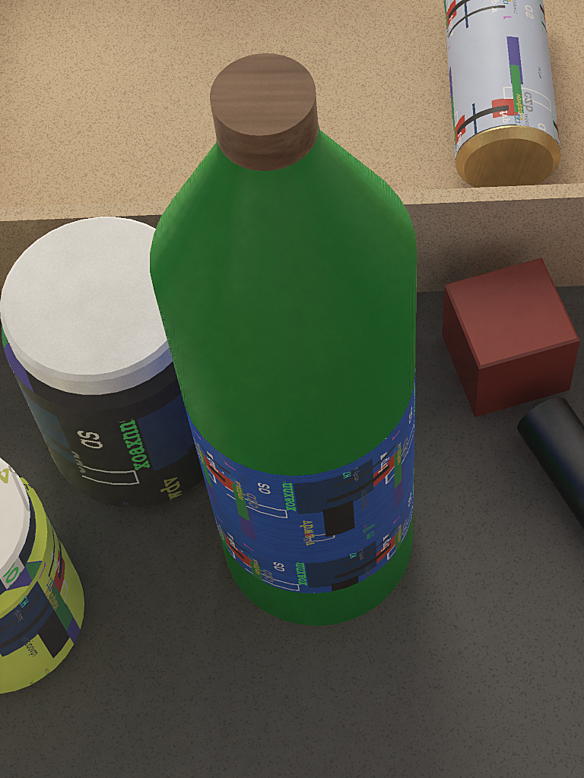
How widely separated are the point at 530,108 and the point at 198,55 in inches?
8.00

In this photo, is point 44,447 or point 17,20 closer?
point 44,447

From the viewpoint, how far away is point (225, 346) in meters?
0.463

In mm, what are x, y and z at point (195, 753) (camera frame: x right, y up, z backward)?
(-42, -158, -640)

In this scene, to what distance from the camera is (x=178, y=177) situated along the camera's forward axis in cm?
79.0

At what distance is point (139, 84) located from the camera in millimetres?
824

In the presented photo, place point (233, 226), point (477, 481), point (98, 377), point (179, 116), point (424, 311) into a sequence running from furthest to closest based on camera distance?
point (179, 116)
point (424, 311)
point (477, 481)
point (98, 377)
point (233, 226)

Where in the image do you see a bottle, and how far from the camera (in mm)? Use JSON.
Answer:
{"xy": [294, 348], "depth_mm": 459}

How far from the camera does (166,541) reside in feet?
2.264

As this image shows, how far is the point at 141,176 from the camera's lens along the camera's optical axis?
31.20 inches

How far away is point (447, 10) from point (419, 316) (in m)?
0.175

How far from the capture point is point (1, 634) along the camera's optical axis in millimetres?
599

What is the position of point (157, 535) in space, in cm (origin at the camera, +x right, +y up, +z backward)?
(-6.3, -6.9, -69.2)

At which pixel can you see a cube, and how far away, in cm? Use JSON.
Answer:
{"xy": [509, 336], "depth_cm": 67.6}

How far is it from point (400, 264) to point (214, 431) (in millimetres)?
98

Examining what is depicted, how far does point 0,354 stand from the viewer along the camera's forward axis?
0.747 meters

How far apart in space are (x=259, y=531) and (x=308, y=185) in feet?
0.627

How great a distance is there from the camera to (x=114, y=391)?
23.82 inches

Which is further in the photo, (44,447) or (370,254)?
(44,447)
